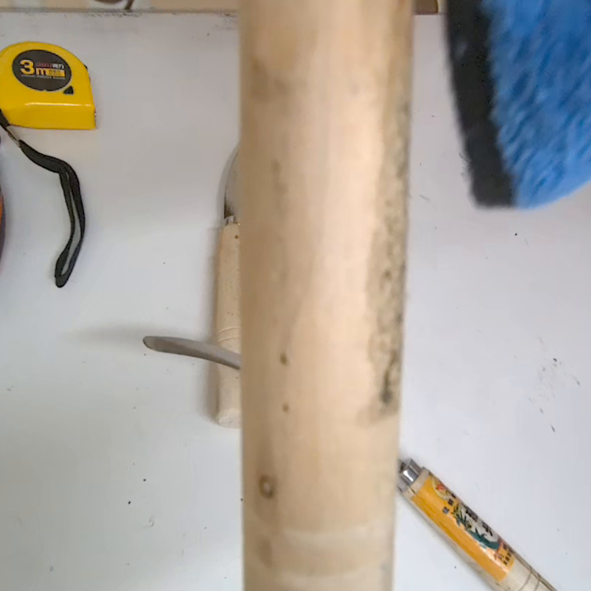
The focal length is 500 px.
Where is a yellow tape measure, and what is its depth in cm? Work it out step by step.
Pixel: (42, 80)
Edge pixels: (44, 43), (44, 128)
Size in pixels = 128 - 43 = 85 px
Actual size ≈ 5.4 cm
Distance from the camera = focal length * actual size / size in pixels = 500 * 5.4 / 85 = 31.8 cm
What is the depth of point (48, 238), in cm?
30.4
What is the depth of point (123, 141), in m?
0.35
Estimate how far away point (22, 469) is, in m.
0.25
